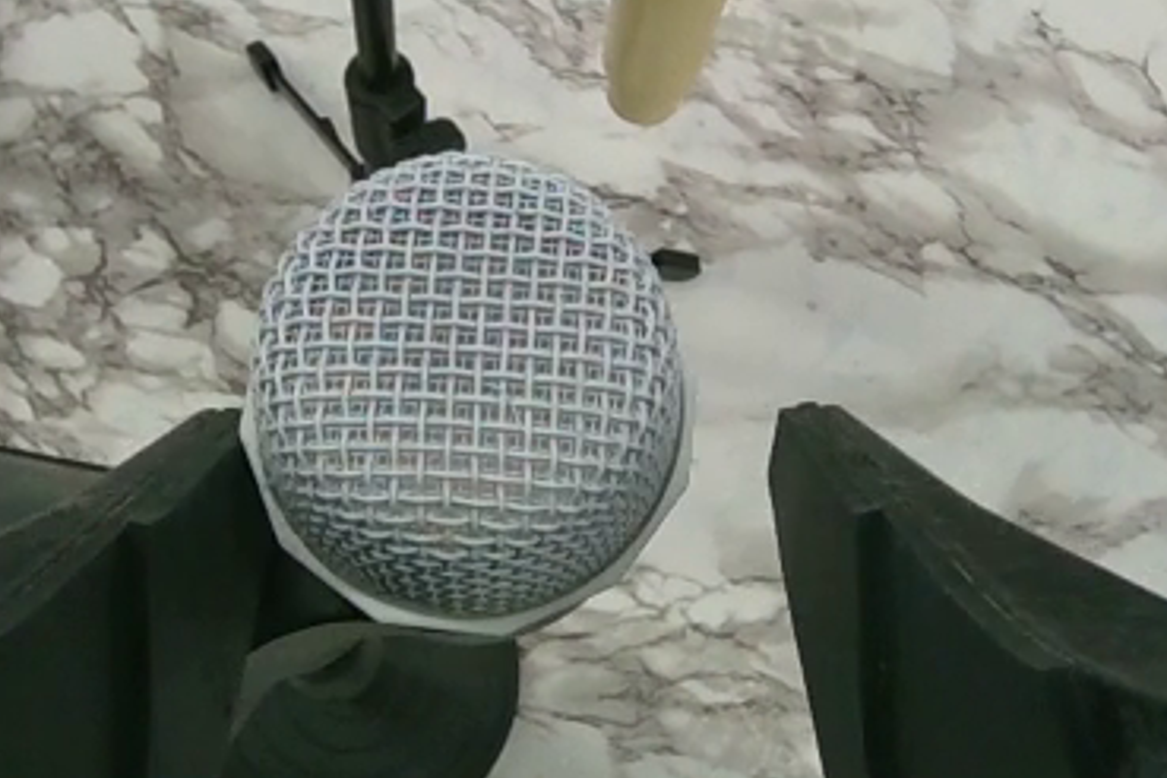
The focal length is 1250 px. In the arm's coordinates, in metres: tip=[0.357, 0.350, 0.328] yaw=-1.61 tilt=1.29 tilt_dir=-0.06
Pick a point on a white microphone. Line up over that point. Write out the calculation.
White microphone: at (469, 403)
Going straight down, the gripper lands at: (520, 439)
Error right in the picture ~ -0.006 m
Error up in the picture ~ -0.004 m
Picture right, in the arm's axes = (cos(yaw), sin(yaw)) = (cos(-1.61), sin(-1.61)) = (-0.039, -0.999)
Picture up, in the arm's axes = (-sin(yaw), cos(yaw)) = (0.999, -0.039)
Move = error right * picture right + error up * picture up = -0.006 * (-0.039, -0.999) + (-0.004) * (0.999, -0.039) = (-0.004, 0.006) m
Goal = tip + move = (0.357, 0.350) + (-0.004, 0.006) = (0.353, 0.356) m
Length of the move = sqrt((-0.004)**2 + 0.006**2) = 0.007 m
Lined up before moving (within 0.02 m)? 0.007 < 0.02, so yes
